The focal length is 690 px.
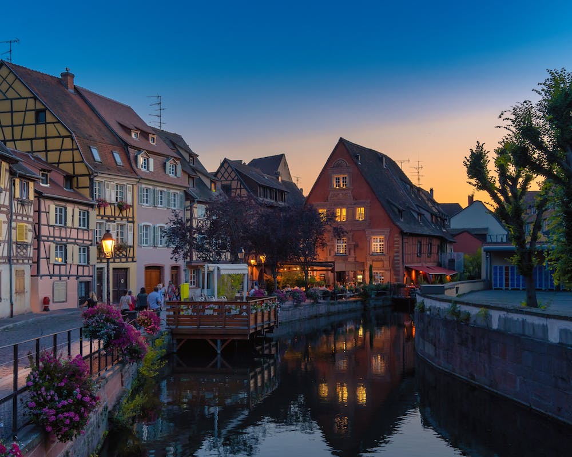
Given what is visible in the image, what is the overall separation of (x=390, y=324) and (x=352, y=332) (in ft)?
17.9

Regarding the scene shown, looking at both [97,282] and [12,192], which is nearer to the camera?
[12,192]

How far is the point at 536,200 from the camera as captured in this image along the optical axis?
24844 mm

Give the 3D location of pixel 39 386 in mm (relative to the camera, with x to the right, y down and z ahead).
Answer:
(-3377, 2164, 9383)

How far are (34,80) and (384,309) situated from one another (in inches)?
1208

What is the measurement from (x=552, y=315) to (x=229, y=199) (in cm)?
2814

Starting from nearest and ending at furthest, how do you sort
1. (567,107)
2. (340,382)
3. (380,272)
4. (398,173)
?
(567,107) → (340,382) → (380,272) → (398,173)

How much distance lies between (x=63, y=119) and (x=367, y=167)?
3267cm

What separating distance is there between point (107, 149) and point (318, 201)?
26.5 m

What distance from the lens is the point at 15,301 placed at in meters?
31.8

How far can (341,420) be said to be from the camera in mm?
17250

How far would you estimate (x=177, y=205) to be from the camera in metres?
49.1

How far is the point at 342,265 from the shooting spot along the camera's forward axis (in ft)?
203

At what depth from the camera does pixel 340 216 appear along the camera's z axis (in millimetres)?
63750

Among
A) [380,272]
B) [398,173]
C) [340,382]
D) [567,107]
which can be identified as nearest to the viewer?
[567,107]

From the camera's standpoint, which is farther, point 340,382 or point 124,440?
point 340,382

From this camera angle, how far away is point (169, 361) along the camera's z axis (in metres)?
25.7

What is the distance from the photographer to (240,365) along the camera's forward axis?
2602 cm

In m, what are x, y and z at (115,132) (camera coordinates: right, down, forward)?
(-11.05, -6.24, 44.38)

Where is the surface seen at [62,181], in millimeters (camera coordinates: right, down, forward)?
(-12591, -2660, 38656)

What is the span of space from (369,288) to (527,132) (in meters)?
36.7

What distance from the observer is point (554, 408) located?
1525 cm
